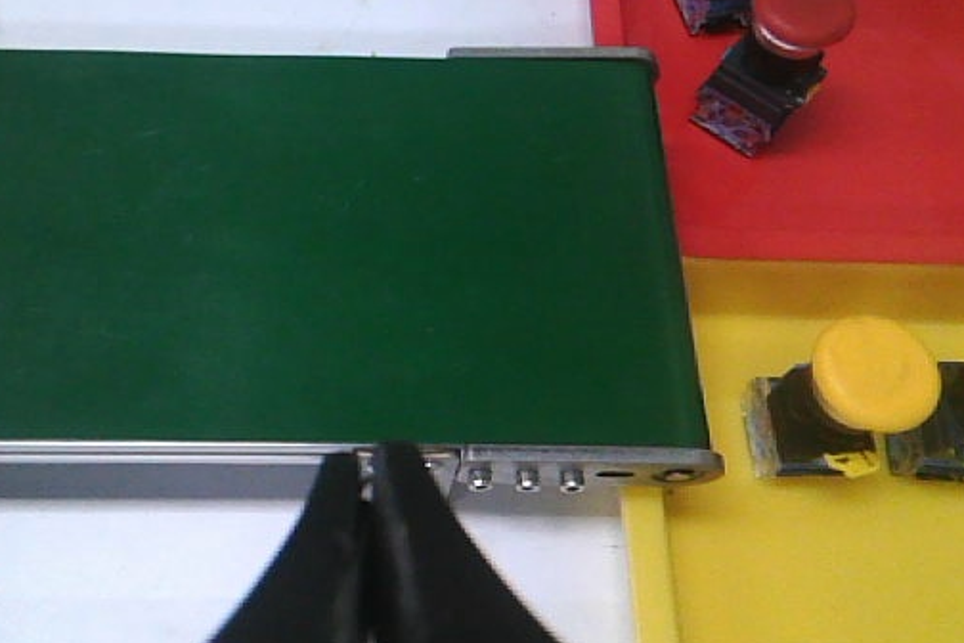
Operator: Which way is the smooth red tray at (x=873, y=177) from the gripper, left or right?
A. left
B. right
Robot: B. right
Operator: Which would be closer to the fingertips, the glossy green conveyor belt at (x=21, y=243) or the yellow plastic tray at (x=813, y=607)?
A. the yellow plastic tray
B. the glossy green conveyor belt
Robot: B. the glossy green conveyor belt
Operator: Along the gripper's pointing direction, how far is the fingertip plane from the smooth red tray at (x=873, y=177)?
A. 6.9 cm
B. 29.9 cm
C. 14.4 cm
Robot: B. 29.9 cm
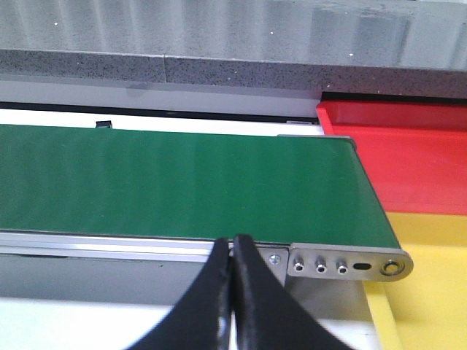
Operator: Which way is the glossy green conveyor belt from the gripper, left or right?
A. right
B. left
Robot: B. left
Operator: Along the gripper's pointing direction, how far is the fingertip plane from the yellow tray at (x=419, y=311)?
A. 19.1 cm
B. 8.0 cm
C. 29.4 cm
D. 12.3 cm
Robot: D. 12.3 cm
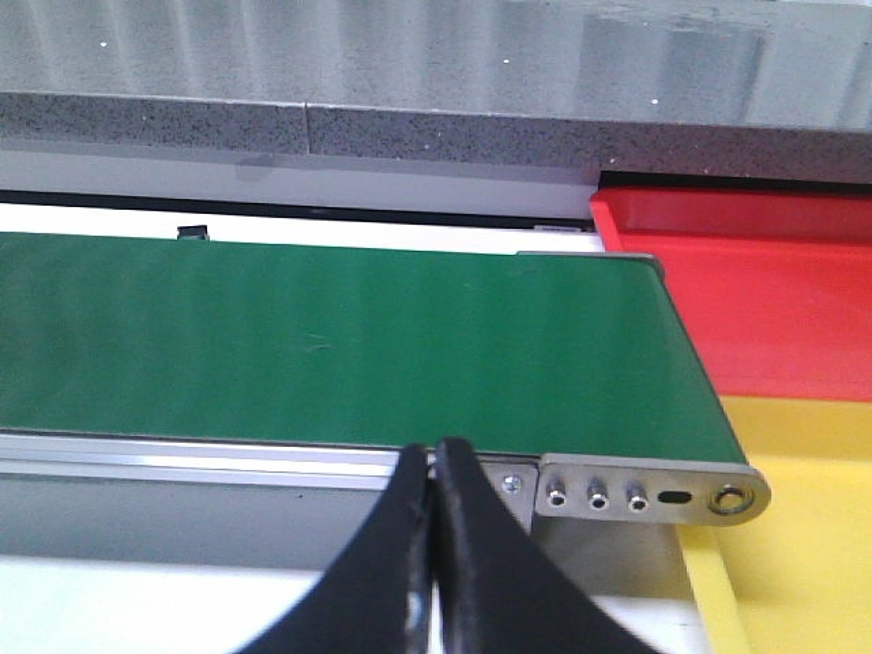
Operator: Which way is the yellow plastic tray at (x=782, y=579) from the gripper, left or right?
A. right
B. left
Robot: A. right
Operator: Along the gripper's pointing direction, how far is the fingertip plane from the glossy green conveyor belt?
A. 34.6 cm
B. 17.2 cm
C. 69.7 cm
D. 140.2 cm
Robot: B. 17.2 cm
